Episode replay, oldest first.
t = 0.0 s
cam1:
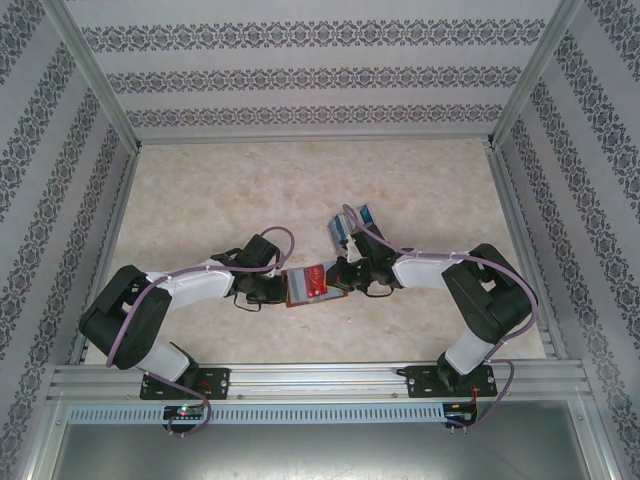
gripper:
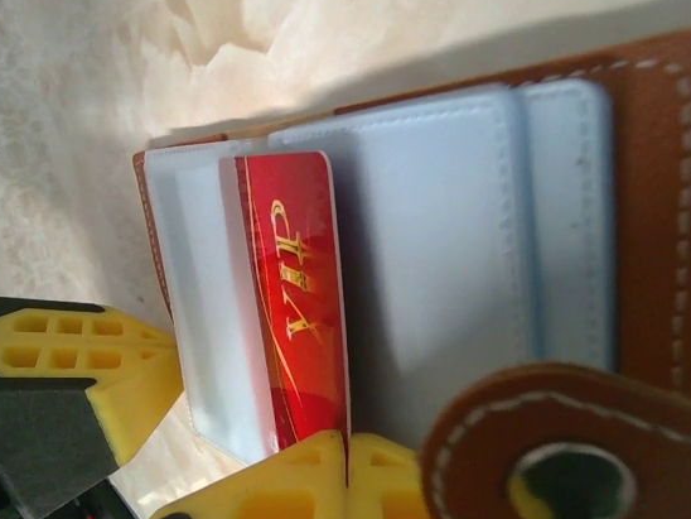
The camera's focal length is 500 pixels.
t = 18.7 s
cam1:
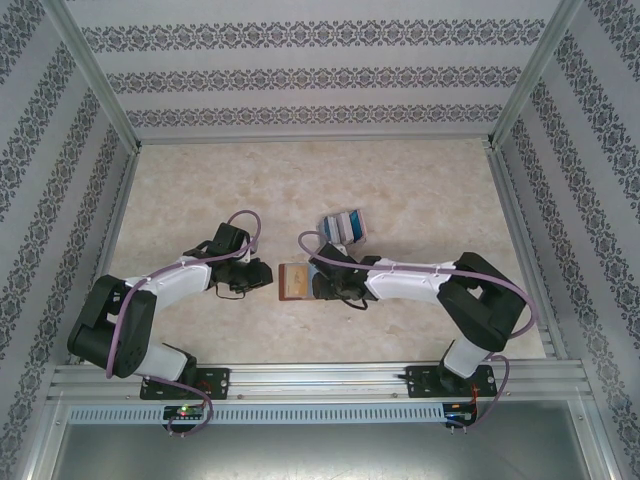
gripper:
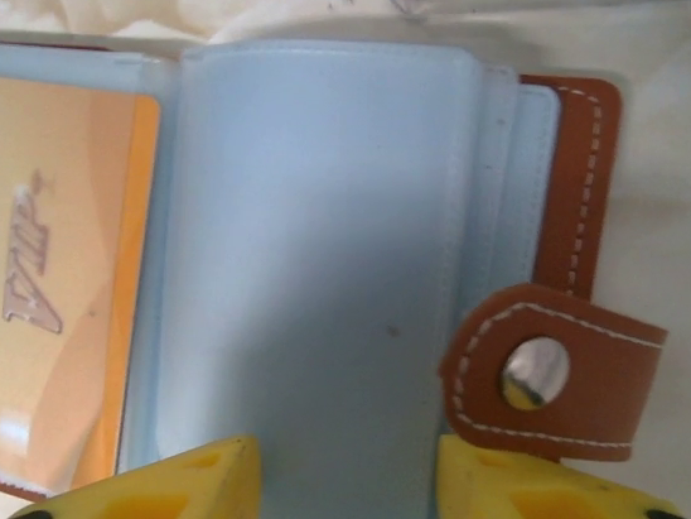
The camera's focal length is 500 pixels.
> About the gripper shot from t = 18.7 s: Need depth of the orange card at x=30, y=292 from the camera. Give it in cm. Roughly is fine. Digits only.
11
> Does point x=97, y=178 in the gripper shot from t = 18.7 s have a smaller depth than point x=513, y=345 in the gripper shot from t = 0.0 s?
No.
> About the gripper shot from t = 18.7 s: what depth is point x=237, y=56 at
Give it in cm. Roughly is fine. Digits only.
9
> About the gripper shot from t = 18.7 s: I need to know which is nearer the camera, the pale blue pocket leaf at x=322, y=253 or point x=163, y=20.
pale blue pocket leaf at x=322, y=253
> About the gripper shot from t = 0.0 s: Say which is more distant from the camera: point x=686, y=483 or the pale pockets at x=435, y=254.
pale pockets at x=435, y=254
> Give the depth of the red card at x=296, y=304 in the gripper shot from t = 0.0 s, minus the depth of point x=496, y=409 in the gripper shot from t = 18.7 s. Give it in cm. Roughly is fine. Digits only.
3
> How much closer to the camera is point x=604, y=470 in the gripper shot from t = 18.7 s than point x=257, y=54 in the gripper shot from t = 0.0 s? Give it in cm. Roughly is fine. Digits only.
2
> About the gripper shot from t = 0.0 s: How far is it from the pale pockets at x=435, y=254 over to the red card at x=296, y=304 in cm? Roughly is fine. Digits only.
3
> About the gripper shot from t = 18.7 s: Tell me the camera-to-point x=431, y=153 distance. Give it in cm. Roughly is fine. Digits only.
8
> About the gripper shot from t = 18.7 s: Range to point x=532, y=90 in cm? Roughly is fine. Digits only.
9
